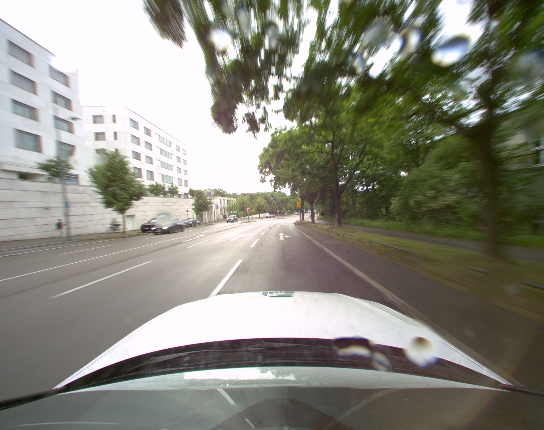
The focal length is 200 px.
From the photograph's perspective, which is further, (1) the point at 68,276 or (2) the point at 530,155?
(2) the point at 530,155

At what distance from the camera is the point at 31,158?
22038 millimetres

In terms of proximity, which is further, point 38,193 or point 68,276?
point 38,193

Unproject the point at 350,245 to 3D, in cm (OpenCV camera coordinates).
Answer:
(334, 142, 913)

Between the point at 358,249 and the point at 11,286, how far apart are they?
408 inches

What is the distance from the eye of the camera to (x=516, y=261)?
498 cm

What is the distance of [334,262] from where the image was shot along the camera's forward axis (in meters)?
6.44

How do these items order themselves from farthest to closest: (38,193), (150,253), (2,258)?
1. (38,193)
2. (2,258)
3. (150,253)

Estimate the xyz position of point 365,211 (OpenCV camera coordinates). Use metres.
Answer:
(11.90, -0.23, 26.87)

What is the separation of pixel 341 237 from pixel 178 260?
8624mm

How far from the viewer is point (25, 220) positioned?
57.3 feet

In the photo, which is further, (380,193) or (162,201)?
(162,201)

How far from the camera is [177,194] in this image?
44953 mm

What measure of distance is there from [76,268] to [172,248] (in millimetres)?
3841

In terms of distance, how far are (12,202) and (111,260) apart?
700 inches

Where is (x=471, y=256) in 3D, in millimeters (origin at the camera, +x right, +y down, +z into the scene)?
(4753, 1017, 4935)

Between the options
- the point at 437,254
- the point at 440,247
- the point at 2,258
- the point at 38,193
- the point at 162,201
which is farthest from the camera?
the point at 162,201

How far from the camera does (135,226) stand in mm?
30907

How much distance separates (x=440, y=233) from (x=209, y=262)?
12.2m

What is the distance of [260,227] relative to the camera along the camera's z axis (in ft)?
84.8

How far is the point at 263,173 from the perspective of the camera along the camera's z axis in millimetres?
28450

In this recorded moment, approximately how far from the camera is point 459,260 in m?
4.83

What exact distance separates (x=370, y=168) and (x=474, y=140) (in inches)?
750
